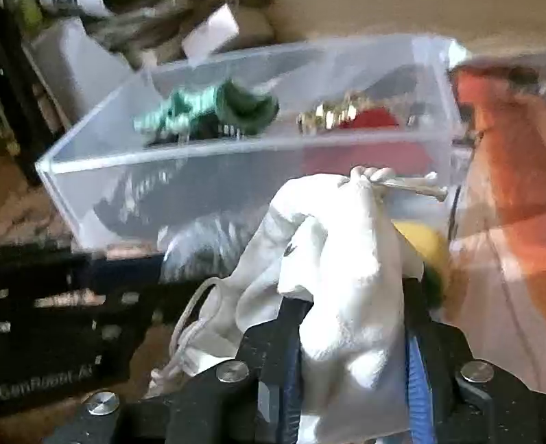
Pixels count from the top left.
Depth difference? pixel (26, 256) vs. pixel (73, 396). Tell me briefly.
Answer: 72 millimetres farther.
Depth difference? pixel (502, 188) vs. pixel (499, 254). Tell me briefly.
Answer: 41 millimetres farther.
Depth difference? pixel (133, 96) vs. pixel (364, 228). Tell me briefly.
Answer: 248 millimetres farther.
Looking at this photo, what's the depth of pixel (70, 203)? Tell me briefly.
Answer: The camera is 270 millimetres from pixel (70, 203).
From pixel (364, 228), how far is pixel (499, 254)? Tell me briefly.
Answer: 144 millimetres or so.
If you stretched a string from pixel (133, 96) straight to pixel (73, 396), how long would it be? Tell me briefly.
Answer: My estimate is 288 millimetres.
